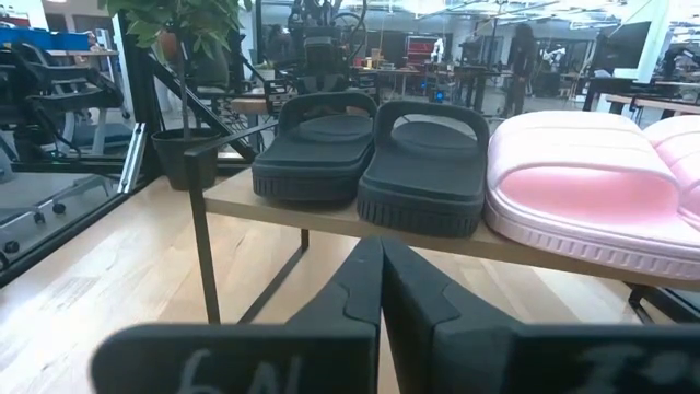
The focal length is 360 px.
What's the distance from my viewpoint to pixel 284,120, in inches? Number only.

13.7

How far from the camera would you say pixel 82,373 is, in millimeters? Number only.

281

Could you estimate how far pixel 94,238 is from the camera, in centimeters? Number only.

49.2

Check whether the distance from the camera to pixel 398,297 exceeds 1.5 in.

Yes

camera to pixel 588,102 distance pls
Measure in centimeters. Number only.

389.3

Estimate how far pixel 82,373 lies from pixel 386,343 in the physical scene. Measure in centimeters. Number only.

25.0

